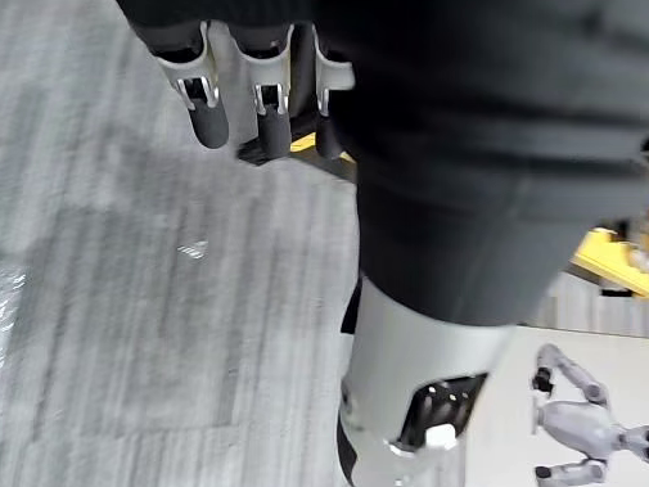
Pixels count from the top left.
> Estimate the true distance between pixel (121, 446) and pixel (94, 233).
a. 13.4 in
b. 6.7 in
a.
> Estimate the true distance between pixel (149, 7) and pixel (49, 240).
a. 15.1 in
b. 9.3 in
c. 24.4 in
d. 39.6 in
c.
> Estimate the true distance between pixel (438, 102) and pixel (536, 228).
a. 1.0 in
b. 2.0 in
a.
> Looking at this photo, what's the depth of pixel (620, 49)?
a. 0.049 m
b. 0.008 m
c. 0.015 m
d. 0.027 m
a.
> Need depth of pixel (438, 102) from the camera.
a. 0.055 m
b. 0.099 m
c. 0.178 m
a.
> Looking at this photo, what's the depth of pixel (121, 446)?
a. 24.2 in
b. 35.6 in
a.
